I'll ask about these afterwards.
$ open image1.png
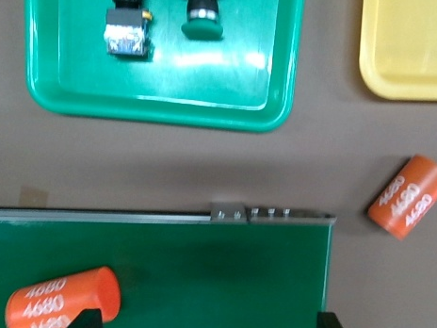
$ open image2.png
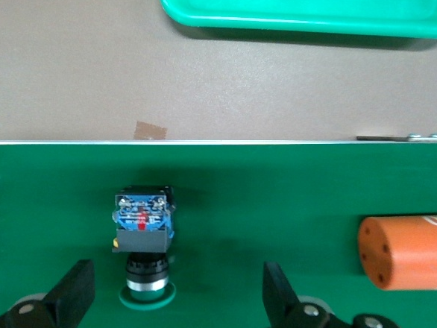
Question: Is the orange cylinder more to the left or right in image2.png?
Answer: right

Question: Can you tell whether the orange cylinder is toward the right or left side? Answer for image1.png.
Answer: left

